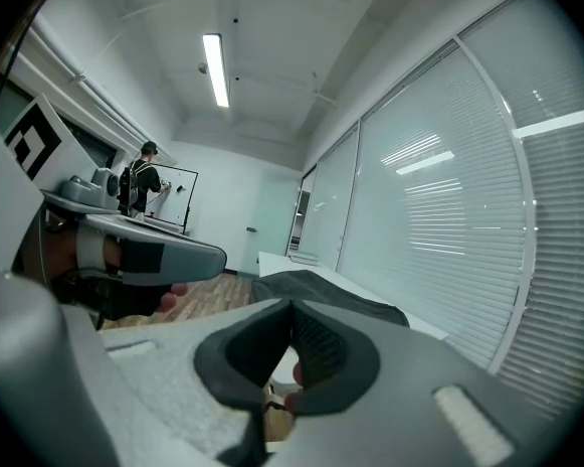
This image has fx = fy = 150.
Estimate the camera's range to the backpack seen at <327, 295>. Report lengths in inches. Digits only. 20.1
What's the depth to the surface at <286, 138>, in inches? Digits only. 129.3
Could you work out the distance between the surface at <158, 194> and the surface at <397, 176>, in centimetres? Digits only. 325.6
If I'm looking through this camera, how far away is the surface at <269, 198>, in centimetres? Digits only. 320.8
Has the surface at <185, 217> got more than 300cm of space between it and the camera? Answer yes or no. No
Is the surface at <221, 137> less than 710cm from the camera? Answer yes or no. Yes
